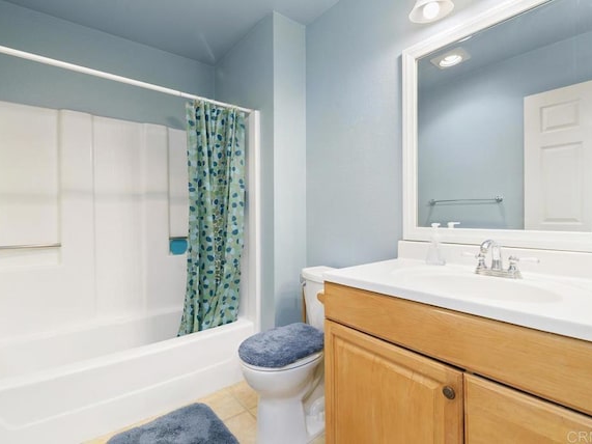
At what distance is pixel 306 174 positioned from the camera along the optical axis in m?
1.97

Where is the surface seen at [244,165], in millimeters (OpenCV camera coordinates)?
(-365, -394, 1954)

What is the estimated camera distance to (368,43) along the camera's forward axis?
5.17ft

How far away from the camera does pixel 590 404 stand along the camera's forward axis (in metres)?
0.54

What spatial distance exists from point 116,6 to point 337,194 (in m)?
1.84

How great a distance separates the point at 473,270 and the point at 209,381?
4.98 ft

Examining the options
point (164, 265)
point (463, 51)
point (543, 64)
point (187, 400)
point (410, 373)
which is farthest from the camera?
point (164, 265)

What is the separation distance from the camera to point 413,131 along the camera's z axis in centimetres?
140

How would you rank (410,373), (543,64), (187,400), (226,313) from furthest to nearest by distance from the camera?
(226,313), (187,400), (543,64), (410,373)

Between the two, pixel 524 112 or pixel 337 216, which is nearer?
pixel 524 112

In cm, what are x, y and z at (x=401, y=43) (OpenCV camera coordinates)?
(53, -91, 144)

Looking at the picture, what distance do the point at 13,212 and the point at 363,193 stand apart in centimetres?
211

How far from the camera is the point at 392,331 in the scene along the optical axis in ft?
2.80

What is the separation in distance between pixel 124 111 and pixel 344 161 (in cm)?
170

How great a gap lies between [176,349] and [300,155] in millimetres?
1415

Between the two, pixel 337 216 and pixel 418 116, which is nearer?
pixel 418 116

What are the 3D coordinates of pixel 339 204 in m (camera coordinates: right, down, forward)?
(0.27, -0.11, 1.75)

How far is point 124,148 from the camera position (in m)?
2.06

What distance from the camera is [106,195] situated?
199 cm

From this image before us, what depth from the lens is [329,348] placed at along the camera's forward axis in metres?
1.07

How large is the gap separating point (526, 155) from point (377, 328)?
2.84 feet

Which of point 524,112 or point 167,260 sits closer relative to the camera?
point 524,112

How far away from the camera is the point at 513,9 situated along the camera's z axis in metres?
1.10
